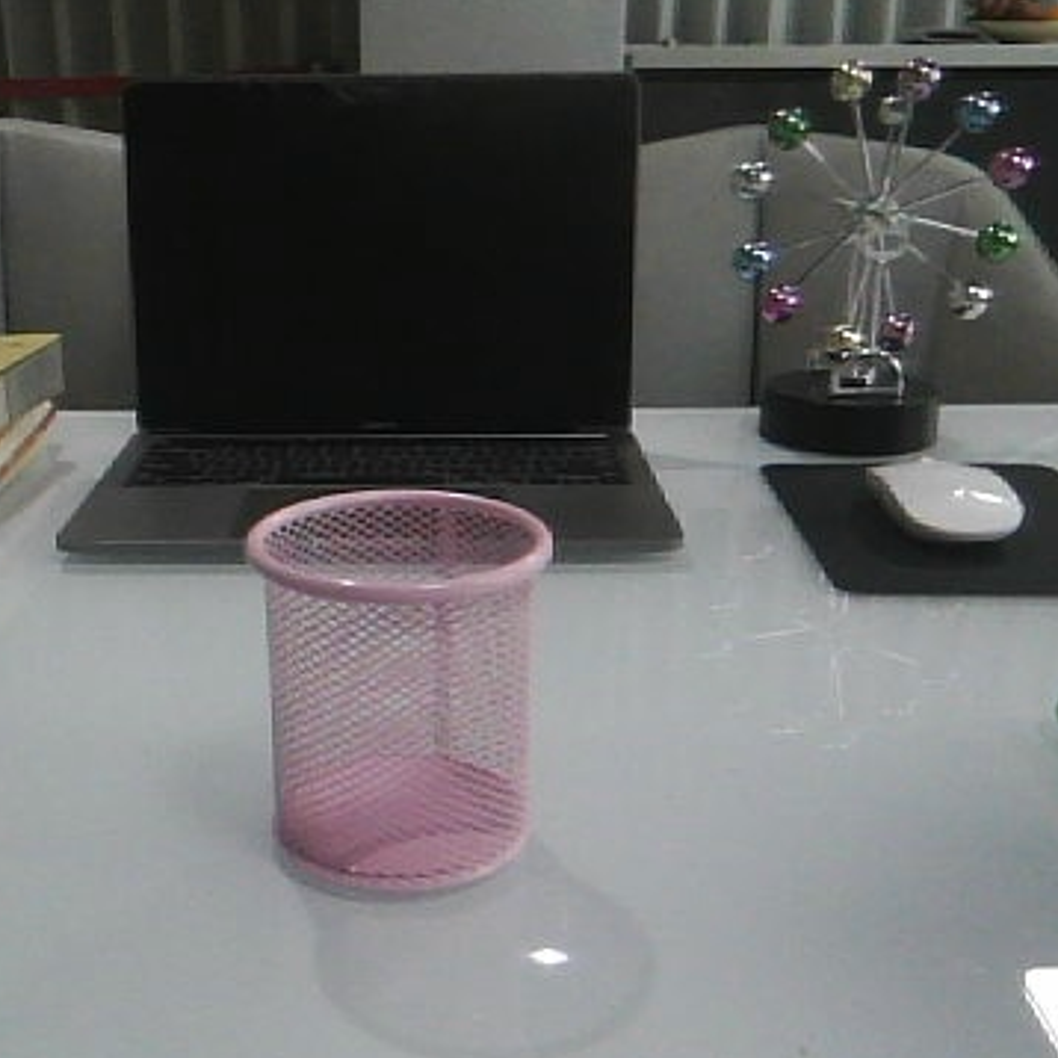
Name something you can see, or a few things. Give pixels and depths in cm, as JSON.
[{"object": "grey laptop", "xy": [335, 285], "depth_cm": 86.6}]
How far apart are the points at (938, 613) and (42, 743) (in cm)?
38.4
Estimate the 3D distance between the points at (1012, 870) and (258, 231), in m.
0.60
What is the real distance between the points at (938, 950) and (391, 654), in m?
0.17
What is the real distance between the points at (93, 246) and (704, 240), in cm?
50.8
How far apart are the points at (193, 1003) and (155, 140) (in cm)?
62.7
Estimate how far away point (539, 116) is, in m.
0.84
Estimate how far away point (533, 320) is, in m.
0.87
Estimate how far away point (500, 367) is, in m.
0.87
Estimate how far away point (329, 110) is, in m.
0.85
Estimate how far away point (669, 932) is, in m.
0.42
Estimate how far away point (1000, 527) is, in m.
0.69
